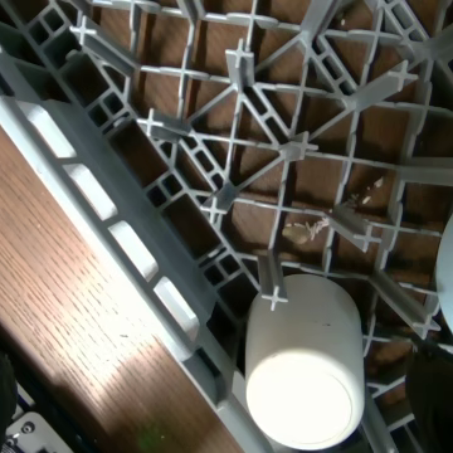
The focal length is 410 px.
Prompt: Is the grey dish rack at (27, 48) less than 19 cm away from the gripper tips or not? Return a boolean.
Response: False

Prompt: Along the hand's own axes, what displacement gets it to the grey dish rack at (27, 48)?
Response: 11.9 cm left, 6.0 cm up, 22.6 cm forward

